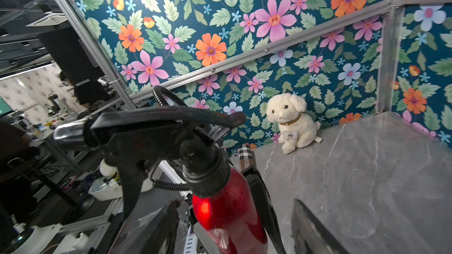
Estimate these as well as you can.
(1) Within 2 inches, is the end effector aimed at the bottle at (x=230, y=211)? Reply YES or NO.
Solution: YES.
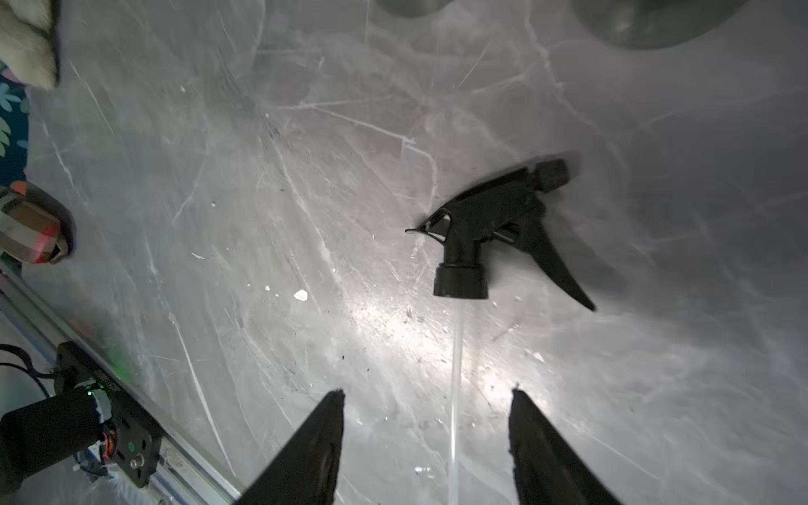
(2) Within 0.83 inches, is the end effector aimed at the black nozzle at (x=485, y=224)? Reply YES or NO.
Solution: NO.
